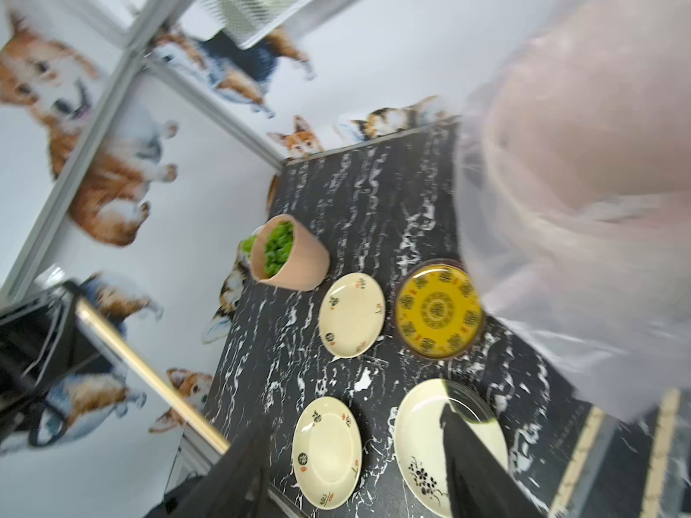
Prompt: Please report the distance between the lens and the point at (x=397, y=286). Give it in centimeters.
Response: Roughly 51.2 centimeters from the viewpoint.

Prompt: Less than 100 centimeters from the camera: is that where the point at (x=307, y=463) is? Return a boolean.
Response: True

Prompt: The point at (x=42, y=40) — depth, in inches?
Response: 22.0 inches from the camera.

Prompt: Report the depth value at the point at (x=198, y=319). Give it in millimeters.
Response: I'd estimate 784 millimeters.

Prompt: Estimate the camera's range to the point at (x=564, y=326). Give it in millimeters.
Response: Close to 166 millimeters.

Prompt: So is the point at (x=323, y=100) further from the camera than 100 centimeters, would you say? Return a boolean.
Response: False

